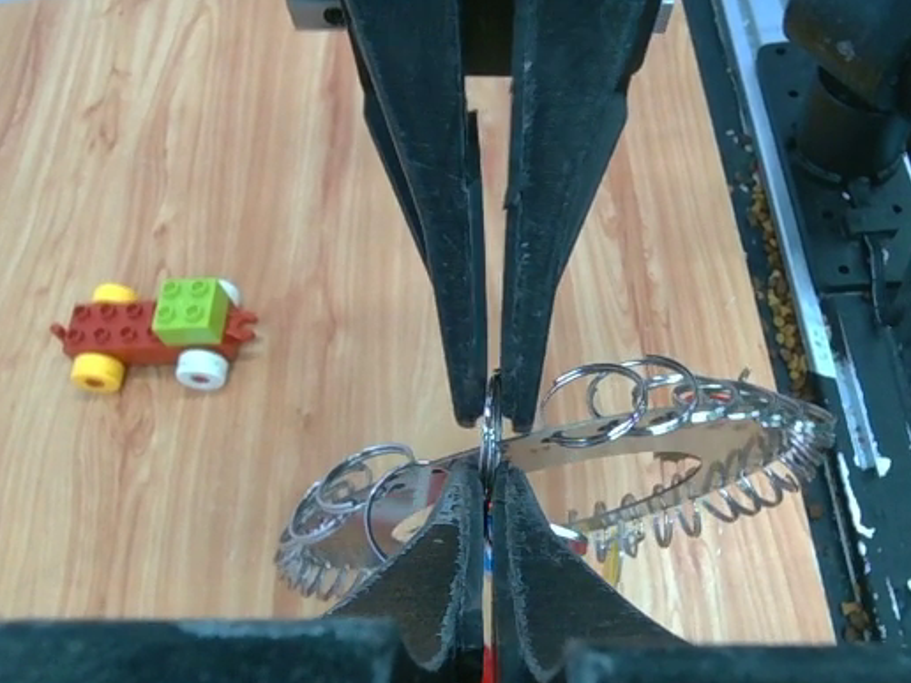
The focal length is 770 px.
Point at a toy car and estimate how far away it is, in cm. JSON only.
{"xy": [184, 330], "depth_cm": 41.4}
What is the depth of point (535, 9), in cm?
11.1
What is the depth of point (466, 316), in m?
0.13
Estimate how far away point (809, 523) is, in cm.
39.4
